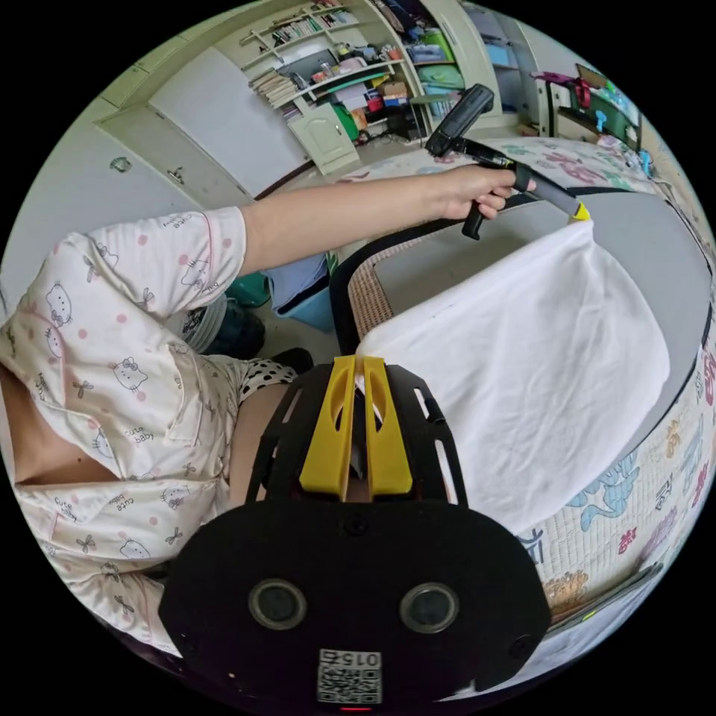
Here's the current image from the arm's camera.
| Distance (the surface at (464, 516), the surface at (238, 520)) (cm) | 6 |
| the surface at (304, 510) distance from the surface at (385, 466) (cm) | 3 |
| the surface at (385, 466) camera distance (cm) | 7 |
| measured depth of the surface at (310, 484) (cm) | 6 |
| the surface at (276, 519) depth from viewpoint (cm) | 5 |
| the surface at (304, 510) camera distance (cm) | 5 |
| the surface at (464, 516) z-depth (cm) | 4 |
